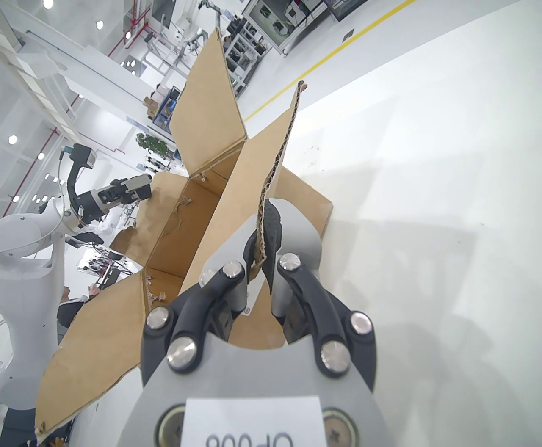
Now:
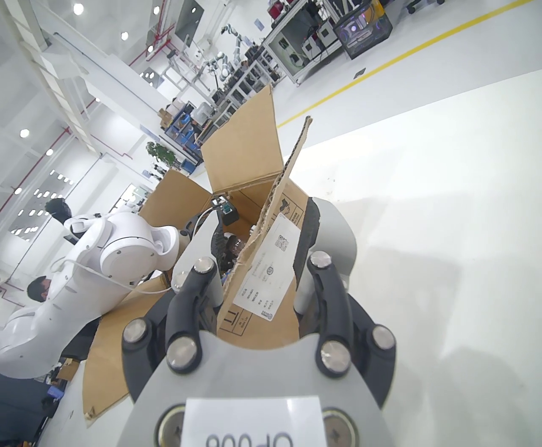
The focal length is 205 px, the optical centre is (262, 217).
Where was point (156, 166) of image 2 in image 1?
[149, 159]
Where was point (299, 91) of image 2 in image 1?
[286, 62]
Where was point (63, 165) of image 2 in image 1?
[56, 167]
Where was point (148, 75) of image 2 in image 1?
[129, 64]
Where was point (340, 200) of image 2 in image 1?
[325, 169]
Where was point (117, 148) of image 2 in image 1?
[107, 144]
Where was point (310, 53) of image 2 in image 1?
[294, 20]
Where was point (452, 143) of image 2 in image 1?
[453, 85]
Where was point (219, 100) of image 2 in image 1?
hidden
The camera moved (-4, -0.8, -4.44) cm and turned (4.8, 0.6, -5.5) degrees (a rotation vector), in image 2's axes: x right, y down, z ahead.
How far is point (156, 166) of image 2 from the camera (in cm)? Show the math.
In image 1: (149, 159)
Lens distortion: small
Without the rotation = (149, 159) rotated by (-4.8, -0.6, 5.5) degrees = (154, 166)
Parallax in x = 154 - 156 = -2 px, too small to triangulate
Depth by eye ≈ 691.7 cm
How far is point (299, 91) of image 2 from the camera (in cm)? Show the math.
In image 1: (286, 62)
Lens distortion: too large to triangulate
Depth by eye ≈ 326.9 cm
